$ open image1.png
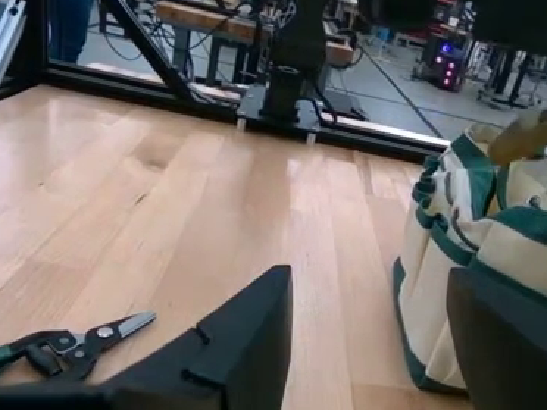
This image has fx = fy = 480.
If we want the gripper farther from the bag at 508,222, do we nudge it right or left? left
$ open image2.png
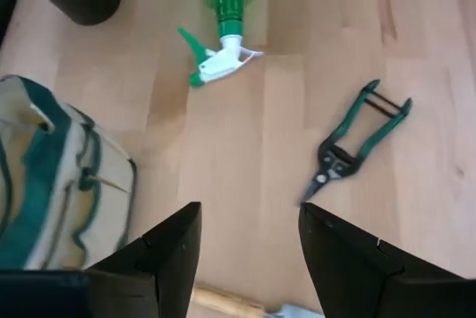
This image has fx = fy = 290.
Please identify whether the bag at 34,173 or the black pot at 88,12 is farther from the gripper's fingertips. the black pot
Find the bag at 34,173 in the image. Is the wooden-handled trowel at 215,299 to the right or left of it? right
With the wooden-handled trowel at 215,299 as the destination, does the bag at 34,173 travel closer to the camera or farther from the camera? farther
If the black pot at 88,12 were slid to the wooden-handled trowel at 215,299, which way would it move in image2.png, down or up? down
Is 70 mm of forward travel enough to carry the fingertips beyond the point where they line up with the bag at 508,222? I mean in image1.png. no
